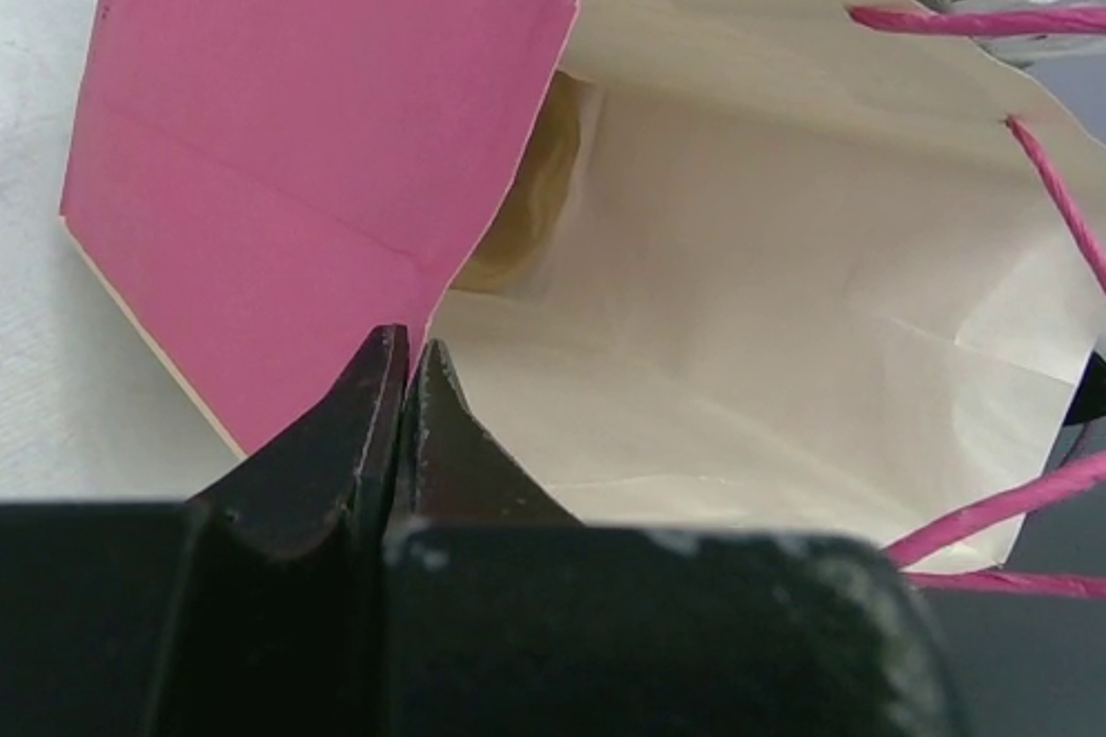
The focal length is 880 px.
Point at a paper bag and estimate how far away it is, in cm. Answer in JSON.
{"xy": [791, 297], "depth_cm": 31.2}
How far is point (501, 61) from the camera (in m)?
0.131
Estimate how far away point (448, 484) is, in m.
0.083
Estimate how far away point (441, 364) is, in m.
0.126
